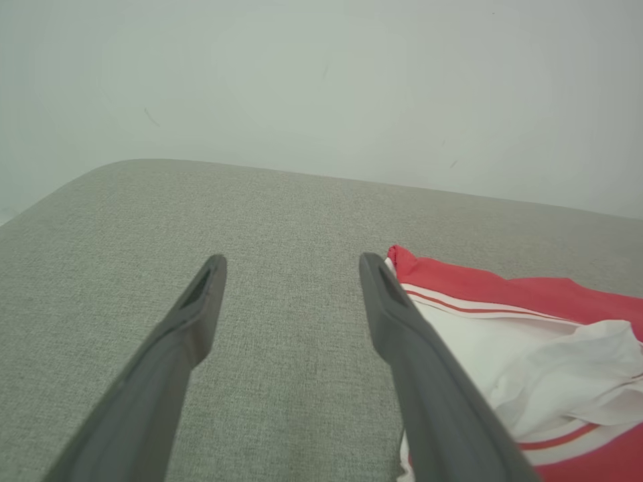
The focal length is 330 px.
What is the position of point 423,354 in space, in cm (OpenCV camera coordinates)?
(2.2, 2.5, 7.2)

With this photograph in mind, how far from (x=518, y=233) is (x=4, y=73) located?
0.849 metres

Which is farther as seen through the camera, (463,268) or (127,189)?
(127,189)

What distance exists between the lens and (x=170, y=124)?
57.9 centimetres

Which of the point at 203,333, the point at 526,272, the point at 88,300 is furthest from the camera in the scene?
the point at 526,272

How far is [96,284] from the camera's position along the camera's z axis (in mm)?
225

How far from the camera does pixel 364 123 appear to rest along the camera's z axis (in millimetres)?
596

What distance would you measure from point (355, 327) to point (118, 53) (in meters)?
0.599

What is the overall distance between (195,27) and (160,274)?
46.3 cm

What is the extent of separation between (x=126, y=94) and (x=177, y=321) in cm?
63.2

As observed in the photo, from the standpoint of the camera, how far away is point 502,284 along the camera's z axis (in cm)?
25.4

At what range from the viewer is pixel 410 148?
2.043ft

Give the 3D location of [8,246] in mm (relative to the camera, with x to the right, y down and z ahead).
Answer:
(-282, 4, 257)

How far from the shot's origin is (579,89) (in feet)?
1.898

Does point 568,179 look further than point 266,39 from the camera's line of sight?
Yes

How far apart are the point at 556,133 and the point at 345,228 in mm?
523

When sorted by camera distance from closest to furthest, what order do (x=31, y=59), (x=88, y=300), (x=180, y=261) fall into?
(x=88, y=300)
(x=180, y=261)
(x=31, y=59)

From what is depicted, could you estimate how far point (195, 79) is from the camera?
0.545 metres

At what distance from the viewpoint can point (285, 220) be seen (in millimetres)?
326

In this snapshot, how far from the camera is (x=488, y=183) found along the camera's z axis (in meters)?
0.662

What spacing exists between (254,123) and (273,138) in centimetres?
4.4

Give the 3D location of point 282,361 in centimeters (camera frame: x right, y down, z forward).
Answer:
(-2.5, 7.5, 19.8)

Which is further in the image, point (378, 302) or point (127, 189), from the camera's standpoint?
point (127, 189)
